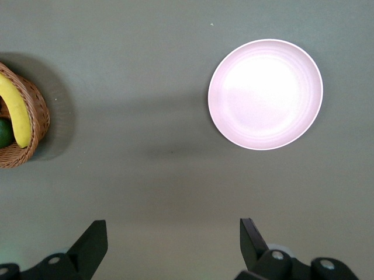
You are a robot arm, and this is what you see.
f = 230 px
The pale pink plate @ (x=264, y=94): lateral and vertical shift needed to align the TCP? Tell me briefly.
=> 15.5 centimetres right and 11.5 centimetres up, roughly.
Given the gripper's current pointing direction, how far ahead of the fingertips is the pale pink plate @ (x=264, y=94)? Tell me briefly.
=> About 26.7 centimetres along the axis.
